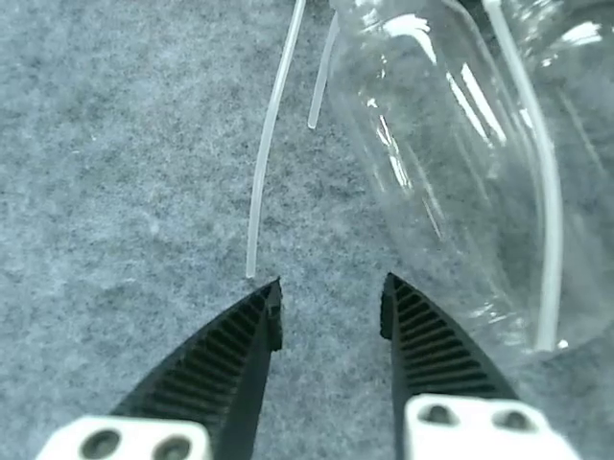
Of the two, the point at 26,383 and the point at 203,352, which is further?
the point at 26,383

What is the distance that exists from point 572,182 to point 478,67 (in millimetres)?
46

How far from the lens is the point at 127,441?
2.80 inches

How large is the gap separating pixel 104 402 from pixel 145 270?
0.04m

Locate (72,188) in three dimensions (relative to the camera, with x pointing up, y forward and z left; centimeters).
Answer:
(1.4, 14.4, 7.7)

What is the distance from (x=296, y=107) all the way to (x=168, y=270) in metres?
0.07

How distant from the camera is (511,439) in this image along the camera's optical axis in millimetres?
68

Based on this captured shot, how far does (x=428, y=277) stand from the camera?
0.437 ft

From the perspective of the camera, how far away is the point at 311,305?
135 millimetres

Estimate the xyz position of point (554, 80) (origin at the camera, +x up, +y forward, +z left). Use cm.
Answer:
(4.7, 13.5, -7.7)

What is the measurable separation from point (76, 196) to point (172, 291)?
0.04m

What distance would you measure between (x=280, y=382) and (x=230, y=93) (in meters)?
0.09

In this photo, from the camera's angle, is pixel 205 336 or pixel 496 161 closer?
pixel 205 336

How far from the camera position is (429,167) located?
13.6 cm

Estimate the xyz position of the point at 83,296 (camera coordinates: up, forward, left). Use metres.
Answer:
(-0.022, 0.140, 0.072)

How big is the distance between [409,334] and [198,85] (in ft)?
0.34

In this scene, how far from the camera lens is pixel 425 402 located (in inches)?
3.03

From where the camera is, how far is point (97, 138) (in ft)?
0.47

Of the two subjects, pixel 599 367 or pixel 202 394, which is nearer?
pixel 202 394

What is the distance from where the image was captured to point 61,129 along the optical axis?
0.478ft

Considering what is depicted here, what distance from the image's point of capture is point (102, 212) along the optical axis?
142mm
